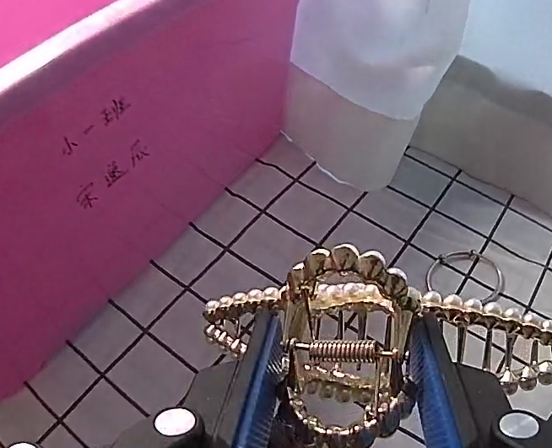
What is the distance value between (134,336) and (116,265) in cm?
4.5

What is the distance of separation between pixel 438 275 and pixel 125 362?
207 mm

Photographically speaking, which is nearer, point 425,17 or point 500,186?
point 425,17

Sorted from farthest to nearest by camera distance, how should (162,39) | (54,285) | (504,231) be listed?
(504,231) → (54,285) → (162,39)

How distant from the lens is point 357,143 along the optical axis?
0.353 metres

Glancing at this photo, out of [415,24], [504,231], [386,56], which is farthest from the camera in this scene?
[504,231]

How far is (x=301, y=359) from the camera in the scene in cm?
12.0

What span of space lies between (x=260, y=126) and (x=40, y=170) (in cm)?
19.5

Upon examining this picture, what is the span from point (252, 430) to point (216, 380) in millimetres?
15

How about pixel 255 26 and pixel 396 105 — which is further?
pixel 396 105

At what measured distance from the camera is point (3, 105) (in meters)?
0.154

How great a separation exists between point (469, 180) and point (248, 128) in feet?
0.580

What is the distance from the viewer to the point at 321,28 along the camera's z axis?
324 millimetres

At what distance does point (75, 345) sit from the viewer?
298 mm

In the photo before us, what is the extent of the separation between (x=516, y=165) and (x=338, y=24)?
0.566ft

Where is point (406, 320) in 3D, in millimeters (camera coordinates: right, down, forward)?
(29, 22, 112)

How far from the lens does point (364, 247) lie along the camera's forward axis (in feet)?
1.126

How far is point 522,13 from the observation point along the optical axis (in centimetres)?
29.2

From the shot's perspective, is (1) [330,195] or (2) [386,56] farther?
(1) [330,195]

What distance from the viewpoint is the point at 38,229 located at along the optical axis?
0.722 feet

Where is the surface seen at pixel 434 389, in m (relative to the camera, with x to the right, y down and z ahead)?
(0.029, 0.031, 0.090)

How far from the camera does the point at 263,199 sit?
37.0cm

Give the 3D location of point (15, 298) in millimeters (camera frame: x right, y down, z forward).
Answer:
(-130, 38, 232)
